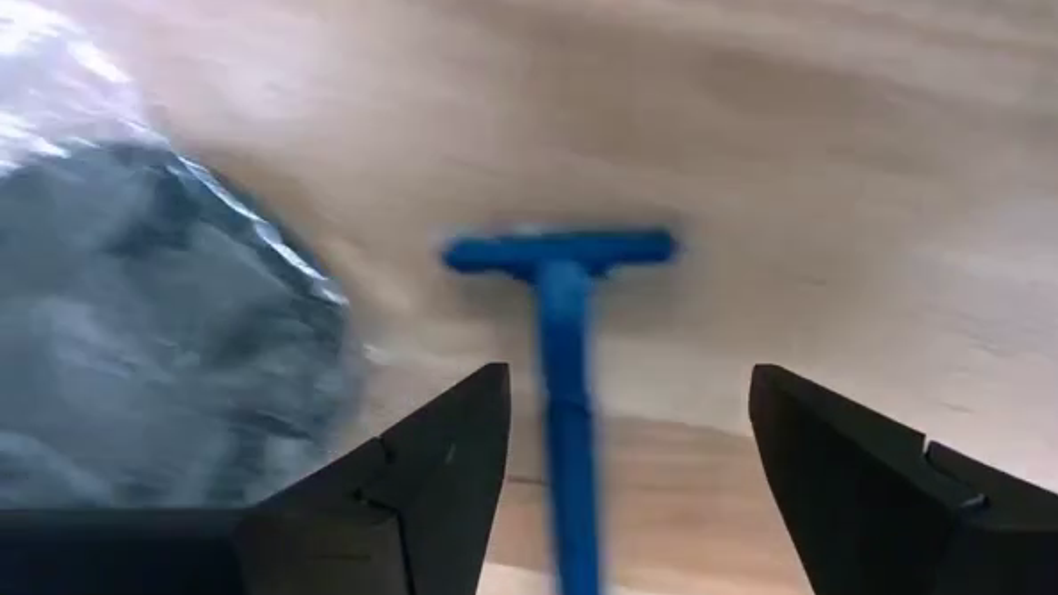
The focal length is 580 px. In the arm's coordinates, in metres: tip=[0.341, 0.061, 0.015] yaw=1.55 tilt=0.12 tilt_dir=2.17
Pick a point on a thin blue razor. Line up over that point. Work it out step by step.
Thin blue razor: at (567, 330)
Spot straight below the gripper: (621, 378)
Offset right in the image ≈ -0.011 m
Offset up in the image ≈ 0.013 m
Image right, in the arm's axes = (cos(yaw), sin(yaw)) = (cos(1.55), sin(1.55)) = (0.021, 1.000)
Image up, in the arm's axes = (-sin(yaw), cos(yaw)) = (-1.000, 0.021)
Move = offset right × image right + offset up × image up = -0.011 × (0.021, 1.000) + 0.013 × (-1.000, 0.021) = (-0.013, -0.011) m
Goal = tip + move = (0.341, 0.061) + (-0.013, -0.011) = (0.328, 0.050) m
Length of the move = √((-0.013)² + (-0.011)²) = 0.017 m
Lined up before the move (within 0.02 m)? 0.017 < 0.02, so yes
